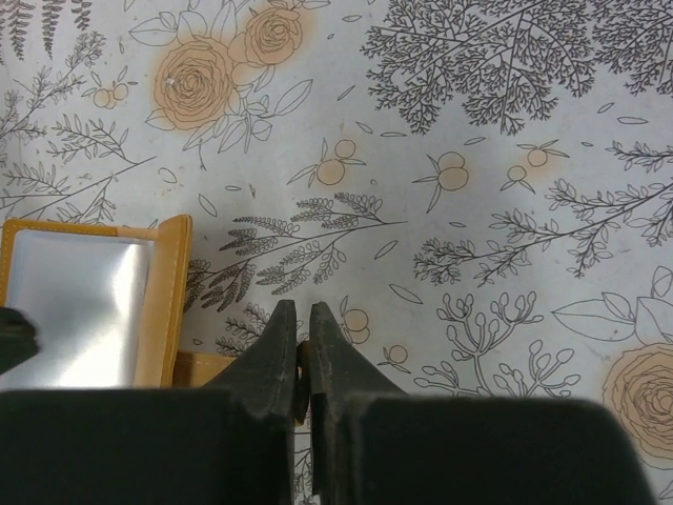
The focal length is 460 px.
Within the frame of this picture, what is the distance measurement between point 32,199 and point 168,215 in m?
0.077

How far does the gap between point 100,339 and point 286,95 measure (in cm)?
12.9

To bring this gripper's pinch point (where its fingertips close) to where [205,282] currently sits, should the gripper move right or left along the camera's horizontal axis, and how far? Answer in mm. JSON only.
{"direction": "left", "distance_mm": 46}

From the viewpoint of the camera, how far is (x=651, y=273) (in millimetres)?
160

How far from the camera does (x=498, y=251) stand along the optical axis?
170 millimetres

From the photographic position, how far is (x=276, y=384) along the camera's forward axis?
0.080 metres

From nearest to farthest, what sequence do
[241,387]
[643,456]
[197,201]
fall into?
[241,387]
[643,456]
[197,201]

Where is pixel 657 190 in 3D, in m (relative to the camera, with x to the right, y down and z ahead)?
(0.110, -0.021, 0.162)

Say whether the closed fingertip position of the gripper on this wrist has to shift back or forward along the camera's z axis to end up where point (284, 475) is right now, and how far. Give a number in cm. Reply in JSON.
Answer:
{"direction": "back", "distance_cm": 9.4}

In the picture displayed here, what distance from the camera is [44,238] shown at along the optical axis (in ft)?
0.625

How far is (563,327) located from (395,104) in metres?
0.103

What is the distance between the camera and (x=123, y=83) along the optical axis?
0.208 m

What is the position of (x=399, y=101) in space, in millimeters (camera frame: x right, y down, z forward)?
(24, -60, 182)

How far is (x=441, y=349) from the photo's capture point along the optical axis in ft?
0.561

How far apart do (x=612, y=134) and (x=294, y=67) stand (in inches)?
4.85

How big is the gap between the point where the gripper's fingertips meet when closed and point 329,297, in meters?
0.033

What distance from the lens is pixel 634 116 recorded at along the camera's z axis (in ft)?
0.543

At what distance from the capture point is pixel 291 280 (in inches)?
7.25

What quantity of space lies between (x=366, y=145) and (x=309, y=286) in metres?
0.061

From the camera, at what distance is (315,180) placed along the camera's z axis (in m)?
0.186

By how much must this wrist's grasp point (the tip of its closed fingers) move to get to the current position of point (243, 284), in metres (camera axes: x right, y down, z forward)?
(-0.029, -0.007, 0.039)

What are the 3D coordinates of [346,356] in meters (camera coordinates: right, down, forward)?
(0.002, 0.022, 0.097)

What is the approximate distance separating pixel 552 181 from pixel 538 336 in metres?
0.056

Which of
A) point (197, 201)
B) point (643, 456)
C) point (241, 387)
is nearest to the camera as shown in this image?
point (241, 387)

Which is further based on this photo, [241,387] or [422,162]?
[422,162]

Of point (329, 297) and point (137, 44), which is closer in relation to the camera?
point (329, 297)
